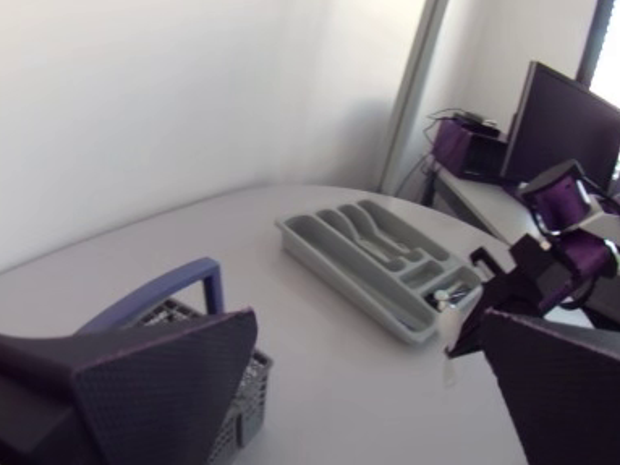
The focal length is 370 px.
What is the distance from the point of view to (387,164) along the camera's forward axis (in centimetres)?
105.8

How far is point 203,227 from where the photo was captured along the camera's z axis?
751 mm

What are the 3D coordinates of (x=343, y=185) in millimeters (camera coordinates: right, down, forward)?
(128, -179, 1386)

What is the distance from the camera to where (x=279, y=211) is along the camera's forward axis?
0.873 m

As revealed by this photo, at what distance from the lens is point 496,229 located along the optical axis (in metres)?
1.020

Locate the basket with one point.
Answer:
[251, 410]

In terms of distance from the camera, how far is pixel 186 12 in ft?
1.939

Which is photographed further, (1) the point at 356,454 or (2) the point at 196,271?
(1) the point at 356,454

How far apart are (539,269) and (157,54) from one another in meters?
0.698

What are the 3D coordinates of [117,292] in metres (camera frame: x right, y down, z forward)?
(-0.319, 0.096, 0.539)

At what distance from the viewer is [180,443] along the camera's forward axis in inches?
2.61

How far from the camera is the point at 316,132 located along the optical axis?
110.2 centimetres

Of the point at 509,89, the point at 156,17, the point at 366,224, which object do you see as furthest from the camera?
the point at 509,89

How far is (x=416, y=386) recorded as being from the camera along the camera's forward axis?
1.561ft

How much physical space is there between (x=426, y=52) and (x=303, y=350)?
2.706 ft

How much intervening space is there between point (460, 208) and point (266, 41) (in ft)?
3.019

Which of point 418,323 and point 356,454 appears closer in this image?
point 356,454

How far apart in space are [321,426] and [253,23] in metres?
0.785

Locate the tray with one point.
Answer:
(369,256)
